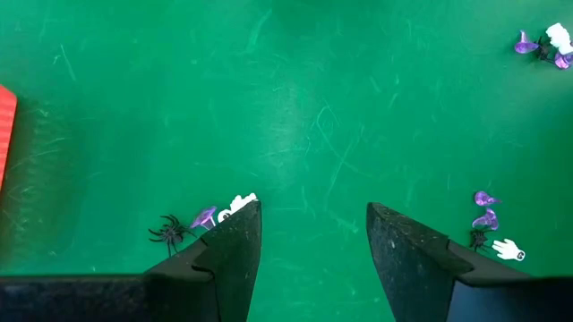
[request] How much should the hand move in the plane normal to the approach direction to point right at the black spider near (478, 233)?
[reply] Move 18.9 centimeters right and 11.6 centimeters down.
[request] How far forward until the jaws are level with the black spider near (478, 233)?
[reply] About 16.3 centimeters.
